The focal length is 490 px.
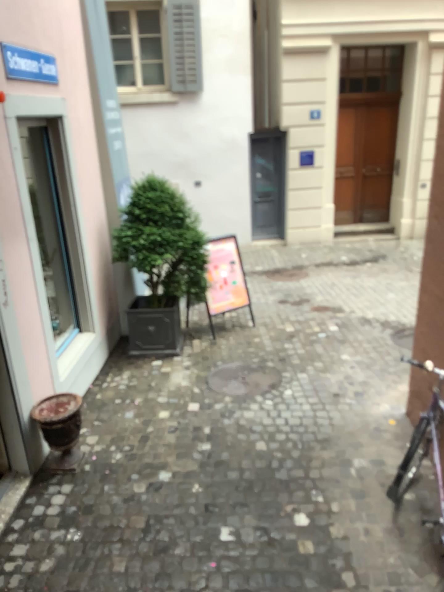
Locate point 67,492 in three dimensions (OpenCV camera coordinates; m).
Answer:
(-1.03, 1.36, 3.26)

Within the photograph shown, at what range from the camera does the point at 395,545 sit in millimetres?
2744

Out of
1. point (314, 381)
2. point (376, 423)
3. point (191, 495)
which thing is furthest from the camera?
point (314, 381)

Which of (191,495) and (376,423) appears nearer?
(191,495)

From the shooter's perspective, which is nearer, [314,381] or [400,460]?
[400,460]

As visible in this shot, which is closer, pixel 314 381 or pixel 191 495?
pixel 191 495

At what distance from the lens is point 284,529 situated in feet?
9.47

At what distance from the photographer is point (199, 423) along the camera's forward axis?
3941mm

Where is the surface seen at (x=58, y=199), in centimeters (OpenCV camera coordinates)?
(-147, -82, 439)

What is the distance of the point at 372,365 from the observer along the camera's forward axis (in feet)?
15.6

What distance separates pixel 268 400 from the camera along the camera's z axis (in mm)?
4227

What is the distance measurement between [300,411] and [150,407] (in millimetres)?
1288

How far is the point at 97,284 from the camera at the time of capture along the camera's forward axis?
16.2ft

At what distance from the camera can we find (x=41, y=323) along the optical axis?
363 centimetres

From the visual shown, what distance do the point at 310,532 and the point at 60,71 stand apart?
3.95 meters

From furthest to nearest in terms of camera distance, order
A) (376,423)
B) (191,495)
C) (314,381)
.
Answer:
(314,381), (376,423), (191,495)

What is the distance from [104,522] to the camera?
3010 mm

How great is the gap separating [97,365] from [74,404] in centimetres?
143

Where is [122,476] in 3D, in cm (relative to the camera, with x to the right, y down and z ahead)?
(-69, 130, 340)

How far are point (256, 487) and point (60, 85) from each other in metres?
3.53

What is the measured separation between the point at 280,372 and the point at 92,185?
2625mm

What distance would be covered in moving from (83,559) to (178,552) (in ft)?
1.76

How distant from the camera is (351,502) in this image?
3074 mm
